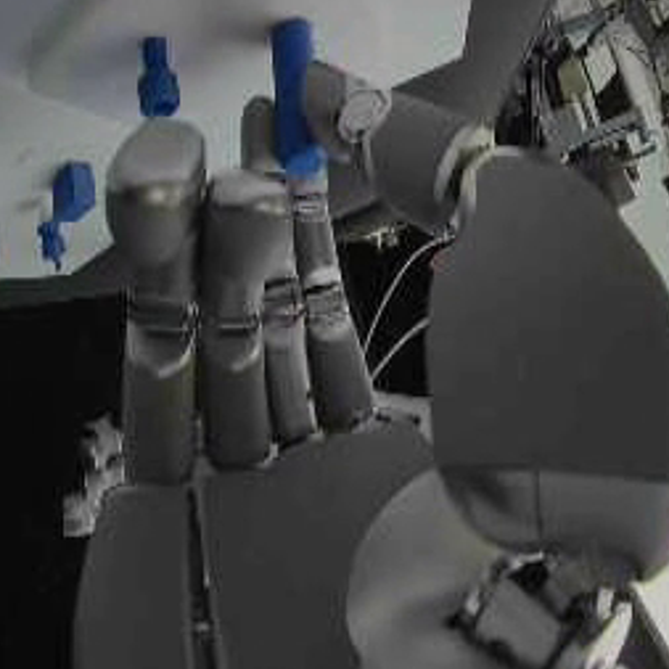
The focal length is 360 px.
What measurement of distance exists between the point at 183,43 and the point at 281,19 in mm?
38

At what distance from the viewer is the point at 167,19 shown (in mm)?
88

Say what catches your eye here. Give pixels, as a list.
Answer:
- slim blue cylindrical pin [294,88]

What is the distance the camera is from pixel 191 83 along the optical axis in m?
0.126

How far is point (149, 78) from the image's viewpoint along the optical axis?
90mm

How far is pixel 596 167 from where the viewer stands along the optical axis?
3.458ft

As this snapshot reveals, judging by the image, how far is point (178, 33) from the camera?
9.5 centimetres

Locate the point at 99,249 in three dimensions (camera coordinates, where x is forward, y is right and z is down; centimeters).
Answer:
(28.9, -21.8, -5.0)

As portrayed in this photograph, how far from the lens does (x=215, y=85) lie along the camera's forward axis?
135 millimetres

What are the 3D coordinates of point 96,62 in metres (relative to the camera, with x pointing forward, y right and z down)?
(0.090, -0.084, -0.066)

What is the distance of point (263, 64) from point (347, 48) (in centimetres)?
4.3

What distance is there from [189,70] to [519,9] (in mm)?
192

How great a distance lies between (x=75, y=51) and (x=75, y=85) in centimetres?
1.7

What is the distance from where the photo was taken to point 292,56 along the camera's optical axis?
0.106 m

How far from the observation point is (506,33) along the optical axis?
0.594ft
